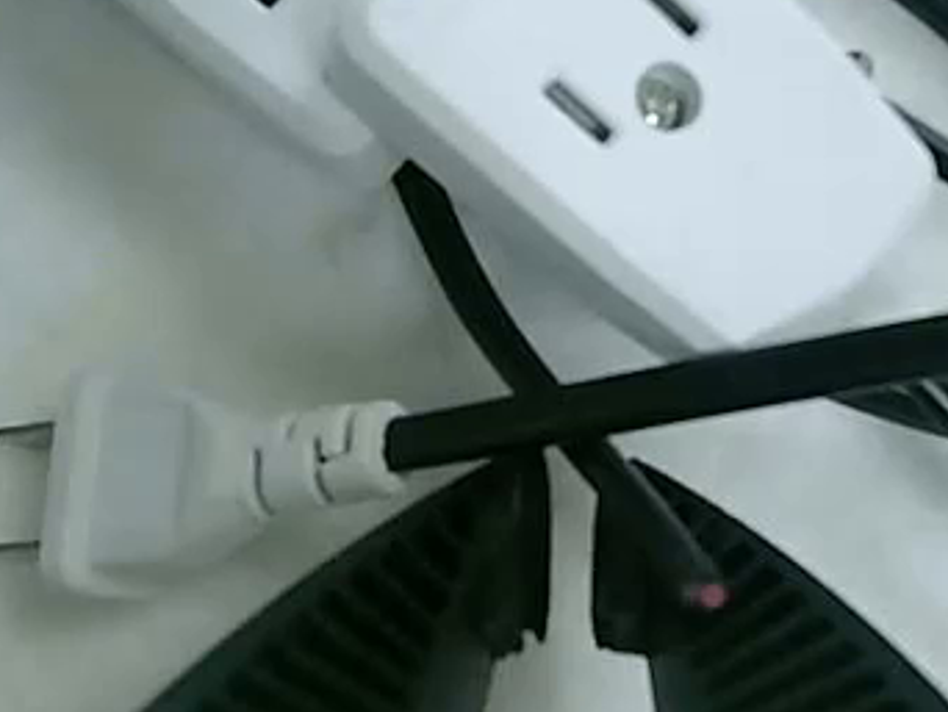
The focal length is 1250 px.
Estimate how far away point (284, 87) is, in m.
0.120
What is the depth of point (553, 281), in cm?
14.0
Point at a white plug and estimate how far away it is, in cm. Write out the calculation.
Location: (167, 477)
Edges: (184, 577), (204, 398)
Size in the image = sqrt((204 - 184)^2 + (577 - 398)^2) = 180 px
True size ≈ 1.9 cm
Distance = focal length * true size / size in the image = 1250 * 1.9 / 180 = 13.2 cm
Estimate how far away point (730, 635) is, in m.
0.105
